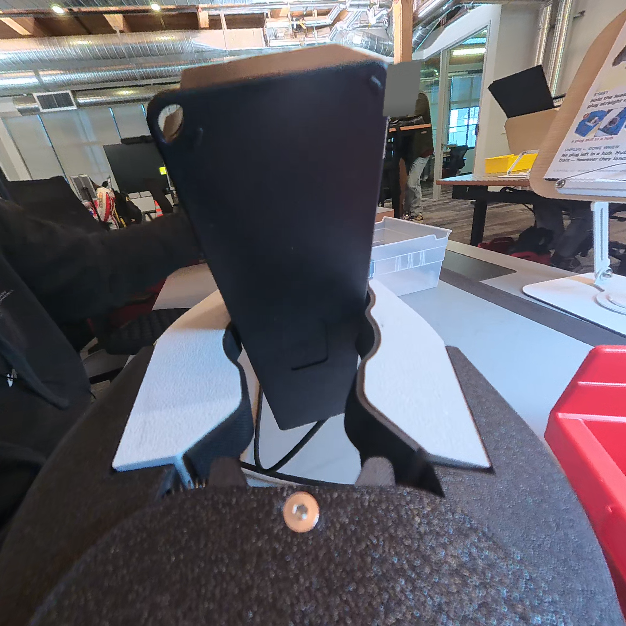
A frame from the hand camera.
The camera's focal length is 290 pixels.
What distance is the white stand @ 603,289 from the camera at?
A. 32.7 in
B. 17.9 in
B

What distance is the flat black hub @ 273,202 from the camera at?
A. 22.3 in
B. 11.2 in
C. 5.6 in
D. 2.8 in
D

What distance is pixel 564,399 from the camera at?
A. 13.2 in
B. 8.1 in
B

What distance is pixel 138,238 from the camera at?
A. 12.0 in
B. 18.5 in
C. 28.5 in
B

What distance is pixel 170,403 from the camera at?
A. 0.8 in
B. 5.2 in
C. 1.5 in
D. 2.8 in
D

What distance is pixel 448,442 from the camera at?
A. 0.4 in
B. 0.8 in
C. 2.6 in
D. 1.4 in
C

